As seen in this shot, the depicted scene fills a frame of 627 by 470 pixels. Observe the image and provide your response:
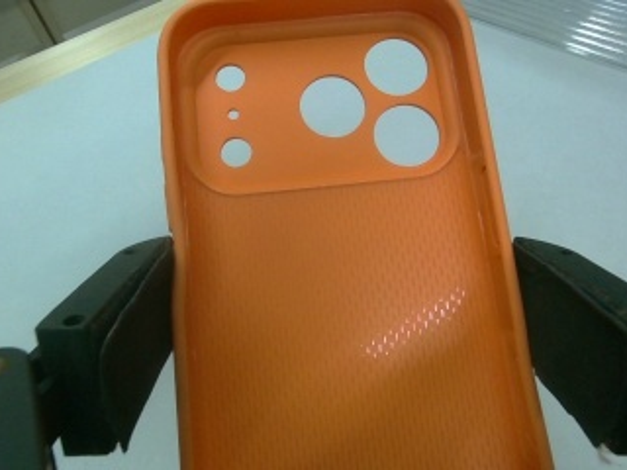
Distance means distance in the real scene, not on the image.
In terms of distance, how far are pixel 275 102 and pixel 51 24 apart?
1.496m

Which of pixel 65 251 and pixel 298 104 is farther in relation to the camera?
pixel 65 251

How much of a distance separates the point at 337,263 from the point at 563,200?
0.173 m

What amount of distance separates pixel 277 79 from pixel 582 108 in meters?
0.234

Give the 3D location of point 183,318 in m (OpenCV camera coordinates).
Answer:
(-0.027, 0.017, 0.086)

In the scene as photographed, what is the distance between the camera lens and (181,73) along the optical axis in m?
0.095

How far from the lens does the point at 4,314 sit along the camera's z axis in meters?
0.193

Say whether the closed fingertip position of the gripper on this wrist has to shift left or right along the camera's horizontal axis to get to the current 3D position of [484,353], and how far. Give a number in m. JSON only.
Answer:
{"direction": "right", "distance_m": 0.029}

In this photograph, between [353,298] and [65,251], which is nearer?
[353,298]

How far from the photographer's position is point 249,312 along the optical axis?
0.292 feet

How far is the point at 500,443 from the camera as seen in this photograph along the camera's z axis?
0.277ft

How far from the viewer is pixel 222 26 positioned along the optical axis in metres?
0.096

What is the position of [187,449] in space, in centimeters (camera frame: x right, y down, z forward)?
(-2.4, 4.1, 8.0)

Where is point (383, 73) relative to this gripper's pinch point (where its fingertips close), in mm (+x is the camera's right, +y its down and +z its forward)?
(41, -117, 176)

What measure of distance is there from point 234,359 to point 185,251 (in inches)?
0.96

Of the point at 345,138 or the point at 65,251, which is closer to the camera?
the point at 345,138

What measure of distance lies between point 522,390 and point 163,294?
0.072m

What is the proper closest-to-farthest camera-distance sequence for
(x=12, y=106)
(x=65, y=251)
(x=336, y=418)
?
(x=336, y=418), (x=65, y=251), (x=12, y=106)

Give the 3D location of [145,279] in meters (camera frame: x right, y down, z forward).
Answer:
(-0.031, 0.008, 0.076)

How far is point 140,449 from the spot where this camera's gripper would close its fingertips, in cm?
10.9

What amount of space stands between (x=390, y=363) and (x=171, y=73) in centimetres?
7.7

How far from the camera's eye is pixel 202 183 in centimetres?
9.3

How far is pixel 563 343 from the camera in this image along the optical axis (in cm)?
7.4

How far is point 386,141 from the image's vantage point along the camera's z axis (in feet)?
0.818

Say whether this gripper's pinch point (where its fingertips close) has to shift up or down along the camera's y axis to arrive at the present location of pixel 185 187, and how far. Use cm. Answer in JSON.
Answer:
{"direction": "up", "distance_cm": 1.8}

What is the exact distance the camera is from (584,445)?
0.149 m

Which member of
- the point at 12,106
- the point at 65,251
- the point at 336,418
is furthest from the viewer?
the point at 12,106
